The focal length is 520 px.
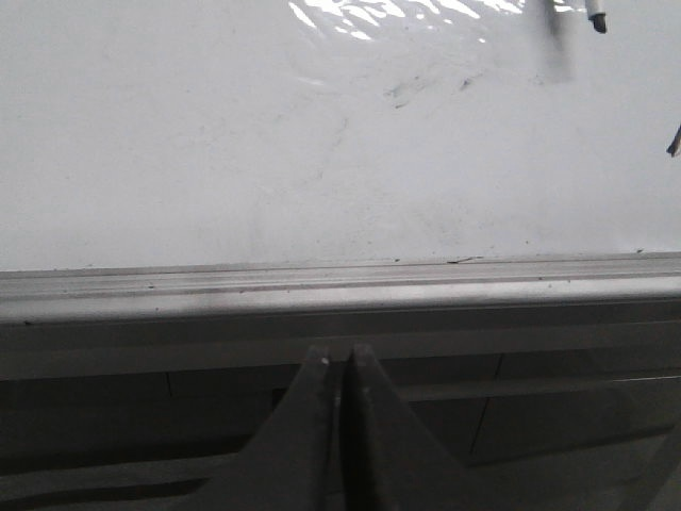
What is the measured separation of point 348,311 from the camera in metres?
0.203

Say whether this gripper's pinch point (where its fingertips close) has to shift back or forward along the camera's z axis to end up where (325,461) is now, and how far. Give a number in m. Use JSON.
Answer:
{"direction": "back", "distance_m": 0.044}

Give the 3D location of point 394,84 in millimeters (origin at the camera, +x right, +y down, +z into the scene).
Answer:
(22, -63, 220)

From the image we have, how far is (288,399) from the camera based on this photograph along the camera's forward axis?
3.51 inches

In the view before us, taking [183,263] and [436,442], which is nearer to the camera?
[436,442]

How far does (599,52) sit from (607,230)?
7.8cm

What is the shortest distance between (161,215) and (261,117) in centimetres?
5.5

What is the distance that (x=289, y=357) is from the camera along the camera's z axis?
0.677 feet

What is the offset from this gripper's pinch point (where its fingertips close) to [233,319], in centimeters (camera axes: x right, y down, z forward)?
(-4.0, -0.1, 8.2)

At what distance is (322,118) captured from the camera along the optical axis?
0.705ft

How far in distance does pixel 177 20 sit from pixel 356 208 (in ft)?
0.339

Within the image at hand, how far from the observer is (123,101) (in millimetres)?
205

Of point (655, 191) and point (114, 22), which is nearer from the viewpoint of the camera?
point (114, 22)

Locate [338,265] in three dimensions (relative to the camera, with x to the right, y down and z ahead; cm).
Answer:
(-0.1, 1.2, 20.9)

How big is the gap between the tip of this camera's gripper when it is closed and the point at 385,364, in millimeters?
108

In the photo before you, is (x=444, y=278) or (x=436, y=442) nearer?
(x=436, y=442)

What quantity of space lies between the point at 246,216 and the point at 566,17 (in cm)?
16.4

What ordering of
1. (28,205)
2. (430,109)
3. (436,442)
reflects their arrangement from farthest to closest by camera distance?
(430,109), (28,205), (436,442)

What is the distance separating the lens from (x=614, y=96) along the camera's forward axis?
23.1 centimetres

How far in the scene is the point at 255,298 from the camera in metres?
0.201

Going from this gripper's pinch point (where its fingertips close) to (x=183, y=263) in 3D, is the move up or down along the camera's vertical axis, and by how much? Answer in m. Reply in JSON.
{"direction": "up", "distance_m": 0.022}

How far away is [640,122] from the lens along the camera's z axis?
0.760 ft

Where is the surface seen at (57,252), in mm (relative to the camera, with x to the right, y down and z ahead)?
(-105, 7, 197)

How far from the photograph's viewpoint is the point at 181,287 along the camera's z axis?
19.9 cm

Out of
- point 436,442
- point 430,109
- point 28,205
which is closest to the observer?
point 436,442

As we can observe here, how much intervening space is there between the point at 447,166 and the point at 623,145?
7.9 centimetres

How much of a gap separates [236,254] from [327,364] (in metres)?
0.109
